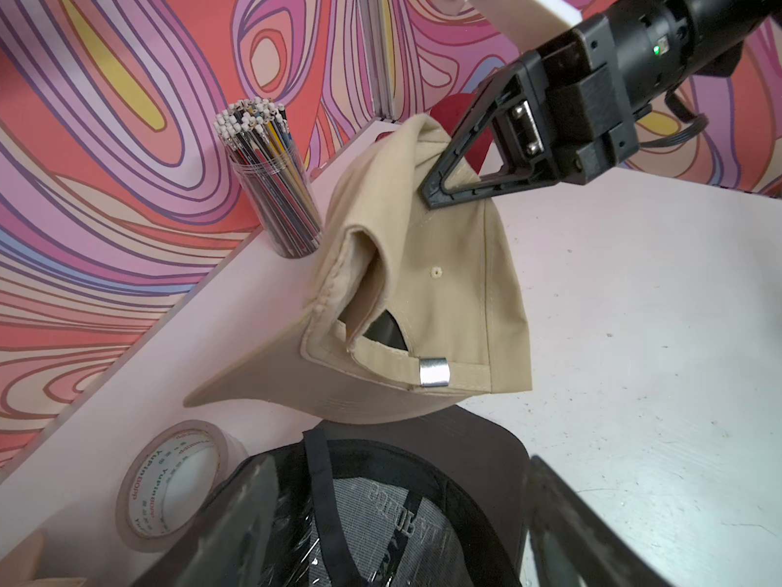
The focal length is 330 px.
Suppose the photo fades out column by column, beginning on the left. Is the tape roll gone before the middle of the picture?
(A) yes
(B) no
Answer:
A
If the tape roll stays put and the beige baseball cap at pixel (423, 263) is nudged so they separate, which way is the beige baseball cap at pixel (423, 263) nudged, right or left, as the camera sees it?
(A) right
(B) left
Answer:
A
Suppose the image is mirrored top-to-bottom; is the beige baseball cap at pixel (423, 263) then positioned lower in it than the tape roll?
(A) no
(B) yes
Answer:
B
